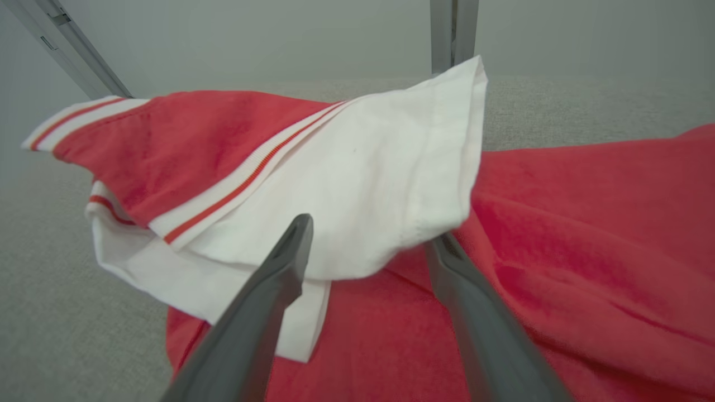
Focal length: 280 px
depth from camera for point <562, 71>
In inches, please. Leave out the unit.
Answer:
18.3
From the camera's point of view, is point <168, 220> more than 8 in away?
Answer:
No.
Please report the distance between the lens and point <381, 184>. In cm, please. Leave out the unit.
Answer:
11.3
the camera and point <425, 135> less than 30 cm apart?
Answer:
Yes.
